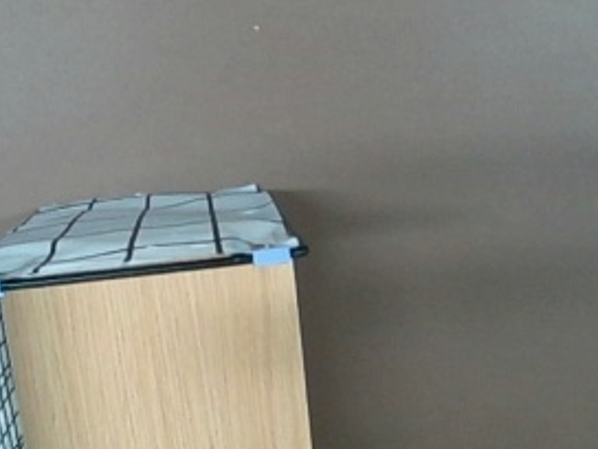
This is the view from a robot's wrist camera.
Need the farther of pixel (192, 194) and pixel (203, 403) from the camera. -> Pixel (192, 194)
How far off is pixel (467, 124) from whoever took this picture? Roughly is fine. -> 568 millimeters
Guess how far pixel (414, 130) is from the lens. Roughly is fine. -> 565 millimeters
